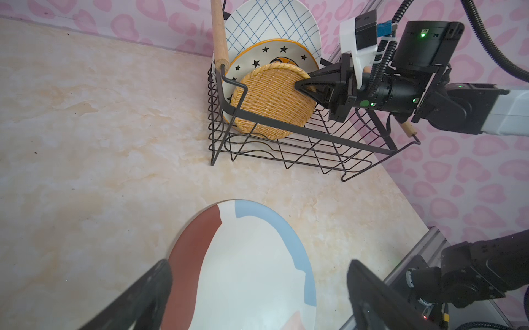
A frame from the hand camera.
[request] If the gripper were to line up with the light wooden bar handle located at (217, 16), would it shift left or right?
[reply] left
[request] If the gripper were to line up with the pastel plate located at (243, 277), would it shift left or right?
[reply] left
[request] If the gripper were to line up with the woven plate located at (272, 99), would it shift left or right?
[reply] right
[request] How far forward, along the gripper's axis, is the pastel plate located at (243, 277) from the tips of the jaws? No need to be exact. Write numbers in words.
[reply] thirteen centimetres
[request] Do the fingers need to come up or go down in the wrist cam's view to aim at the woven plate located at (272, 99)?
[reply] up
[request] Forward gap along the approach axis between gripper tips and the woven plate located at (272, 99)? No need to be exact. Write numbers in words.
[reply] thirty-four centimetres
